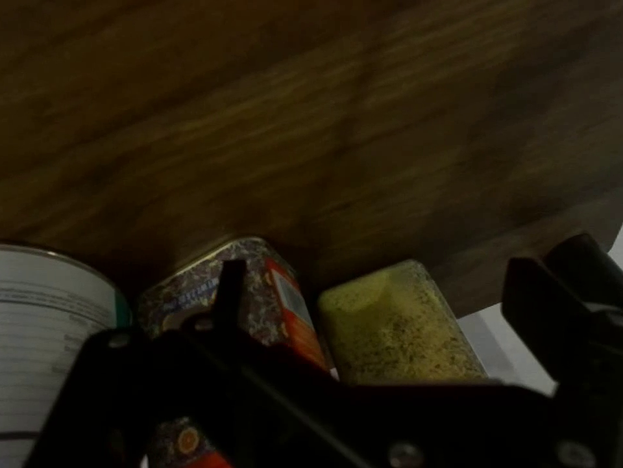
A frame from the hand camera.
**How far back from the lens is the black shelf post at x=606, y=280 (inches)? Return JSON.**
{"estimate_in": 9}

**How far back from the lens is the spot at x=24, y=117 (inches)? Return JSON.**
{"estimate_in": 5}

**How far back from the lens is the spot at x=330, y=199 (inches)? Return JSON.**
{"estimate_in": 7}

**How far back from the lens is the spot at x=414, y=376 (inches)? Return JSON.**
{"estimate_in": 7}

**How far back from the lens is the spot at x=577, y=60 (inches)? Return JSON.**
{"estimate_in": 7}

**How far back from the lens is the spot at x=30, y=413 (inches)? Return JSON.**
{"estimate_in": 5}

